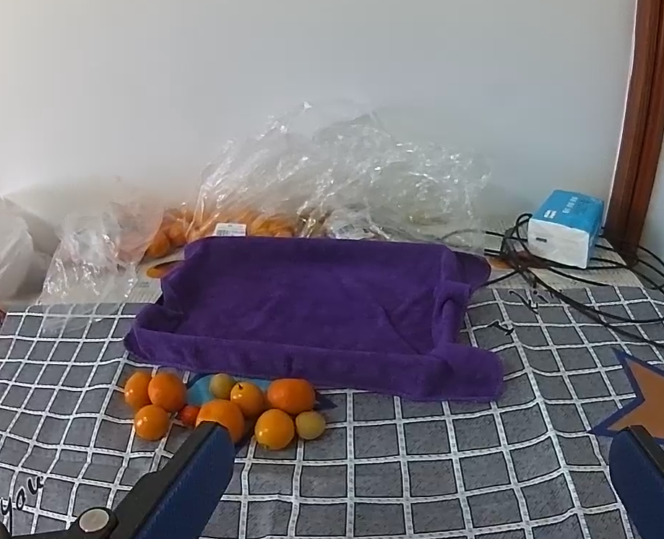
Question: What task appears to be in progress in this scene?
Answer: Picking up or sorting fruit

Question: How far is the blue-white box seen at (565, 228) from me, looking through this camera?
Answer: About 52.7 centimeters

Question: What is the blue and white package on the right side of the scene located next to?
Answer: The blue and white package is next to a tangle of black cables.

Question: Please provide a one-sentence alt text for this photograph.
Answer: A robotic gripper is positioned over a checked tablecloth holding various fruits, a purple cloth and plastic bags against a pale wall.

